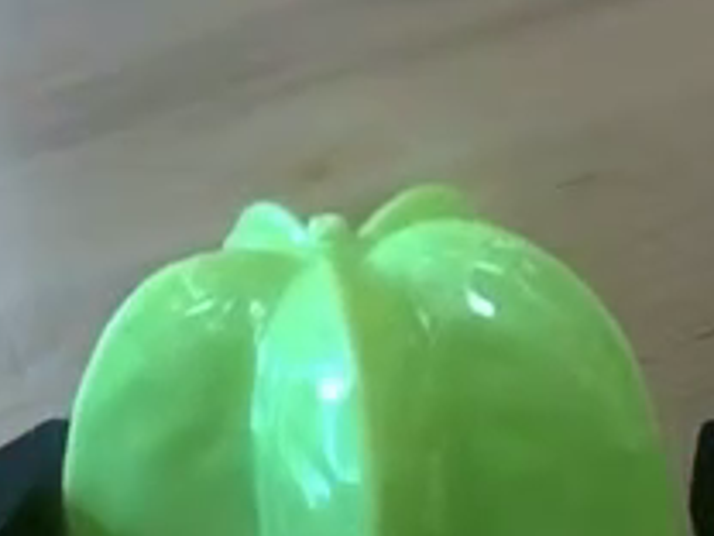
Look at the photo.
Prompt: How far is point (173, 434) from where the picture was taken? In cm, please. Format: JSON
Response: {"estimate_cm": 8.9}

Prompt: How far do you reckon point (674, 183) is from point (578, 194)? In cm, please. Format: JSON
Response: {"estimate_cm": 1.0}

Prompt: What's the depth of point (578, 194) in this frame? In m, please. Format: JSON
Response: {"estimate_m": 0.118}

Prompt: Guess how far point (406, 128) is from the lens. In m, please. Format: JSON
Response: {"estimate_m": 0.118}

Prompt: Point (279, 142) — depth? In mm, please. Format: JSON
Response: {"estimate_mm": 121}

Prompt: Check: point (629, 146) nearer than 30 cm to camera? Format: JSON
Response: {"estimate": true}

